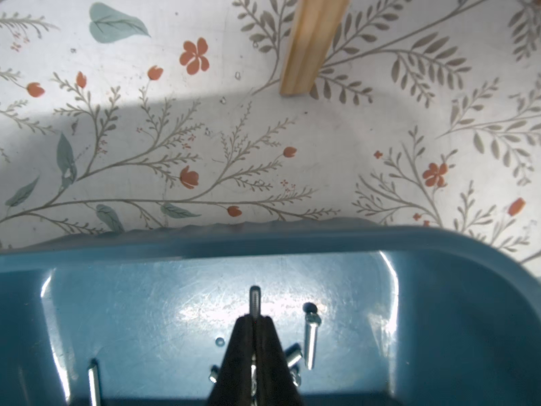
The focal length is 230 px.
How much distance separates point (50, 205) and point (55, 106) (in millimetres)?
56

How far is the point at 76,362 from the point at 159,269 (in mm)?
84

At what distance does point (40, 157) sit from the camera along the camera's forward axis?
0.424 feet

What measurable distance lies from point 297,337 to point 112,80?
0.179 metres

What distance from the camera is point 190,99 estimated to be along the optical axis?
12.7cm

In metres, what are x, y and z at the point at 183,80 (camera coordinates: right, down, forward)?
(-0.050, -0.065, 0.125)

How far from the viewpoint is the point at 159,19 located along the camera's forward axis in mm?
121

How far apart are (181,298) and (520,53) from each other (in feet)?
0.729

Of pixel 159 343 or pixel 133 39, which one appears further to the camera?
pixel 159 343

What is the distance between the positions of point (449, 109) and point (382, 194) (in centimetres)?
5.3

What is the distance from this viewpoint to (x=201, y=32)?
12.2cm

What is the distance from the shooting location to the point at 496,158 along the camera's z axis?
130mm

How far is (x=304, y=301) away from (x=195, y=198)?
8.7cm

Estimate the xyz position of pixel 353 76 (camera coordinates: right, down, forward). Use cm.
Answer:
(4.4, -6.3, 12.4)

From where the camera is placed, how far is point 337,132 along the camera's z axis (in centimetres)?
12.8

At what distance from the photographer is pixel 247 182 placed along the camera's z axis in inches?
5.27

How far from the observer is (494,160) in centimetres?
13.0

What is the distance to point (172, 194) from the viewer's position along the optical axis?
134mm

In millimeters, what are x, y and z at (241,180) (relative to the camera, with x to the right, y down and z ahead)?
(-18, -12, 134)
